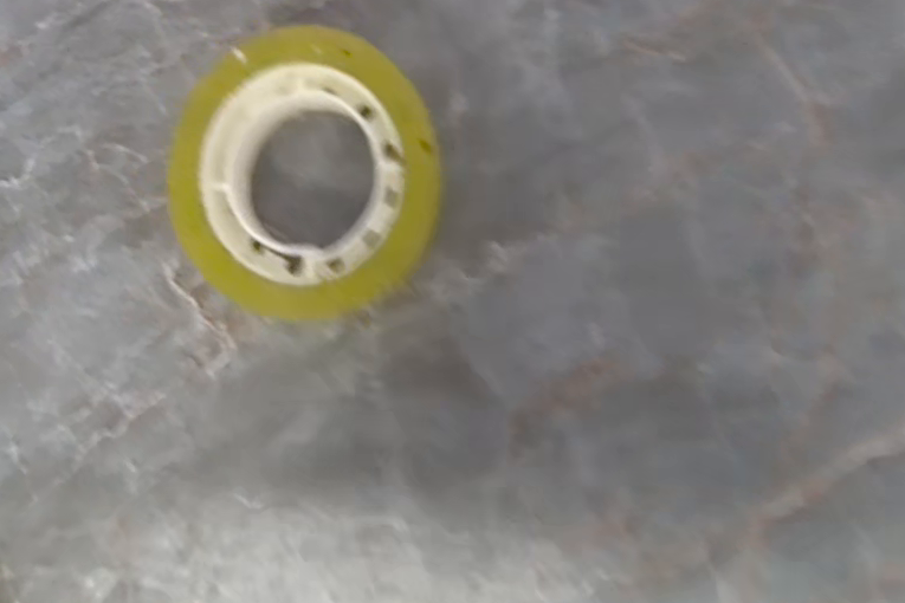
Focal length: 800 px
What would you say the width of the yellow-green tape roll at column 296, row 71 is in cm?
Approximately 4.8 centimetres
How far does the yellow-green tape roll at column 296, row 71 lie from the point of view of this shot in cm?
Approximately 13.9 centimetres
